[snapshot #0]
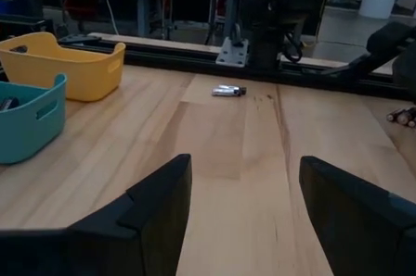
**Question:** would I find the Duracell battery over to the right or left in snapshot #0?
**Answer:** Right

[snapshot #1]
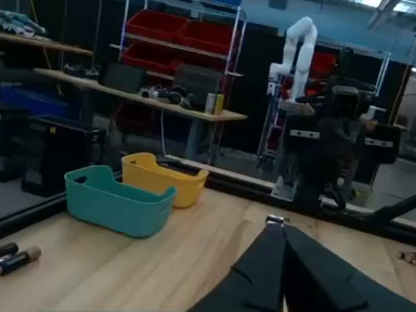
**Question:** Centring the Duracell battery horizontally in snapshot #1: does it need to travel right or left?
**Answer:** Right

